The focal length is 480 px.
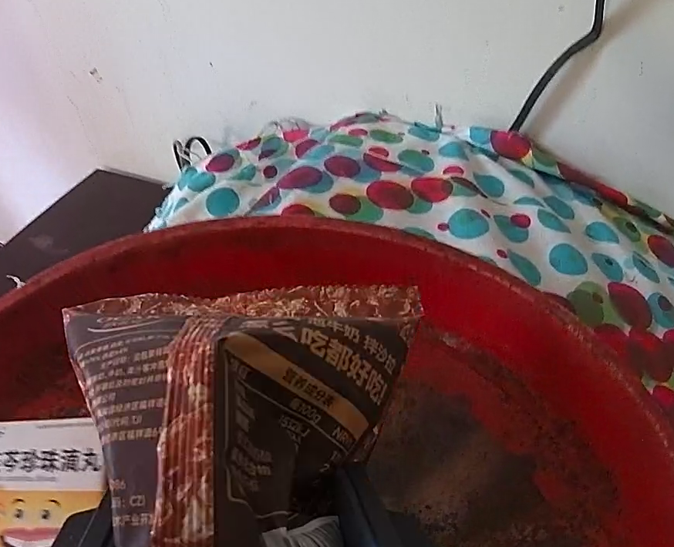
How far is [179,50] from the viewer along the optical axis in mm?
405

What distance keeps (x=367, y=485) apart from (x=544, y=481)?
0.107 metres

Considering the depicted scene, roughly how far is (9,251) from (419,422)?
483 mm

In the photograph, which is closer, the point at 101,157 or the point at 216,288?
the point at 216,288

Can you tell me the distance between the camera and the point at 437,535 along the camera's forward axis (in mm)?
147

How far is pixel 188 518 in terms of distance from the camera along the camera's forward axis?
0.227 feet

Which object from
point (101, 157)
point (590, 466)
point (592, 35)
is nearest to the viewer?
point (590, 466)

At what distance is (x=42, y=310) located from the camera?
6.61 inches

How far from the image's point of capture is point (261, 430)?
88 millimetres

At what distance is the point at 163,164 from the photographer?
1.724 feet

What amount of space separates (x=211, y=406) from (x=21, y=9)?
2.033 ft

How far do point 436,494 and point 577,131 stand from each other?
0.269 metres

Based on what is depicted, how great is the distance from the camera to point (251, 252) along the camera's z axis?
0.201 metres

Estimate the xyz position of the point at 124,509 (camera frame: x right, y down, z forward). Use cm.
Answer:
(-4.0, 4.5, 7.6)

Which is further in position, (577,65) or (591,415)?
(577,65)

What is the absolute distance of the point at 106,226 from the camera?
480mm

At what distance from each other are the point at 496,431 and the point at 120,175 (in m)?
0.543

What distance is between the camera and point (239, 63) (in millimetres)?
392

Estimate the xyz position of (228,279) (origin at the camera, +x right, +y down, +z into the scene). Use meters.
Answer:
(-0.047, 0.002, 0.203)

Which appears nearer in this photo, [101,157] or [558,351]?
[558,351]

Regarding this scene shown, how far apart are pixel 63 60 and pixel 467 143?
1.543ft

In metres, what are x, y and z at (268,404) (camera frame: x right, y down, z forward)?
(-0.013, 0.025, 0.090)

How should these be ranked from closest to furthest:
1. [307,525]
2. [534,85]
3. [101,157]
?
[307,525], [534,85], [101,157]
